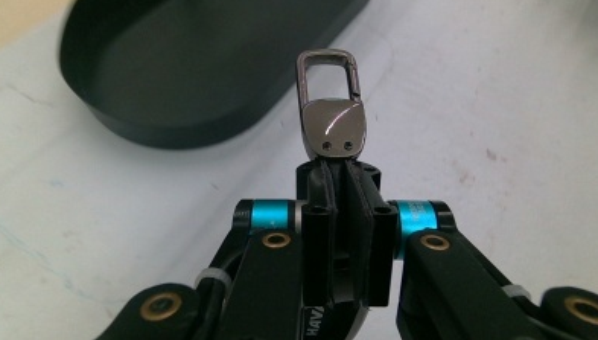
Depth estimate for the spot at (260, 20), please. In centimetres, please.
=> That's 27.7 centimetres.
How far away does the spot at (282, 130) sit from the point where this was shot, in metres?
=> Looks like 0.234 metres.
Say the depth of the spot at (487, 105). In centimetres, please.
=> Maybe 26.2 centimetres.
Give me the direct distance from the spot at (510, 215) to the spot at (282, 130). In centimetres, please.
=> The distance is about 16.8 centimetres.
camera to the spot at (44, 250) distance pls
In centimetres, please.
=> About 18.6 centimetres.
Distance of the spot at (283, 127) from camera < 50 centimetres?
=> yes
